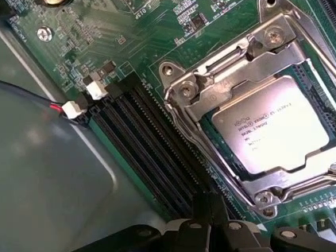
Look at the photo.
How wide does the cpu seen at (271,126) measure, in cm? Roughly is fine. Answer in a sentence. For the cpu seen at (271,126), the width is 4 centimeters.
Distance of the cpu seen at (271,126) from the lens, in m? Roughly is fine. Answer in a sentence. Along the camera's viewing axis, the cpu seen at (271,126) is 0.14 meters out.
